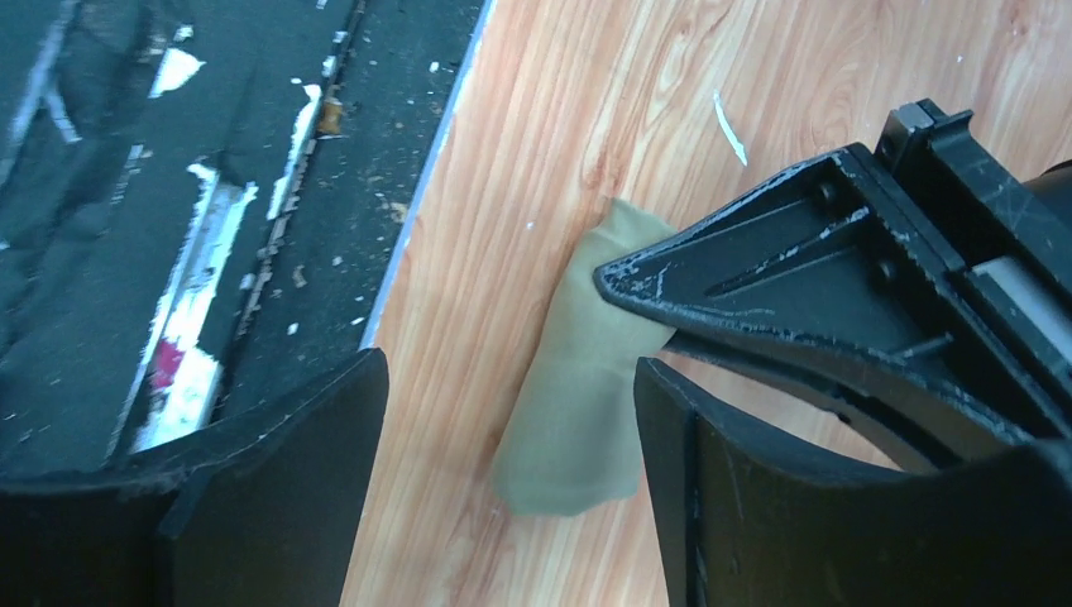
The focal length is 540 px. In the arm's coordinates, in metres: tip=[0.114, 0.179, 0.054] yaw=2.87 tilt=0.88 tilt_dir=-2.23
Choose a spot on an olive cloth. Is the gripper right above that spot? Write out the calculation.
Olive cloth: at (568, 462)
Going straight down, the gripper lands at: (461, 343)
Gap right in the picture: about 0.030 m
Gap up in the picture: about -0.041 m
Picture right, in the arm's axes = (cos(yaw), sin(yaw)) = (cos(2.87), sin(2.87)) = (-0.963, 0.268)
Picture up, in the arm's axes = (-sin(yaw), cos(yaw)) = (-0.268, -0.963)
Move = gap right * picture right + gap up * picture up = 0.030 * (-0.963, 0.268) + (-0.041) * (-0.268, -0.963) = (-0.018, 0.048) m
New position = tip + move = (0.114, 0.179) + (-0.018, 0.048) = (0.096, 0.227) m
Length of the move = sqrt((-0.018)^2 + 0.048^2) = 0.051 m
Lined up (within 0.02 m)? 0.051 >= 0.02, so no
